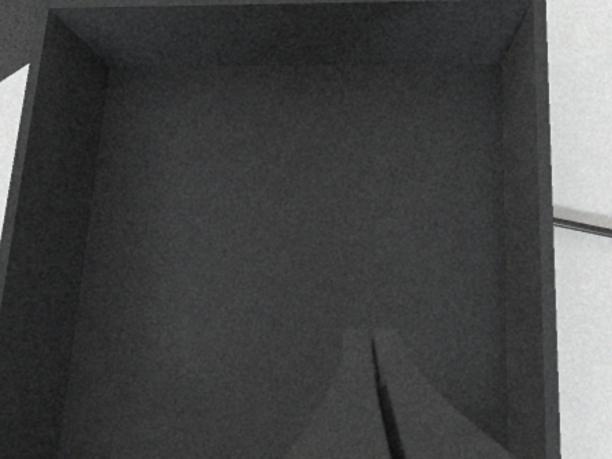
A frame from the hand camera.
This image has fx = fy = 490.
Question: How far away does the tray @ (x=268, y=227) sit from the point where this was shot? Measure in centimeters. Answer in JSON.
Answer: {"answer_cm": 21.6}

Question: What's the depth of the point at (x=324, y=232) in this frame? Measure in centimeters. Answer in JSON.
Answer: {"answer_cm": 21.2}

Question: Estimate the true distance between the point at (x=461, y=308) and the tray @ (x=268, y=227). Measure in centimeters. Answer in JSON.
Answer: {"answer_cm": 8.8}

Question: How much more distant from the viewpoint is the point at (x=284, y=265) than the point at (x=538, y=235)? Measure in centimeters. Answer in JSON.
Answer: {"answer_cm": 5.5}

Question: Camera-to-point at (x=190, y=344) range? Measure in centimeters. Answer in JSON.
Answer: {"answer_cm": 21.2}

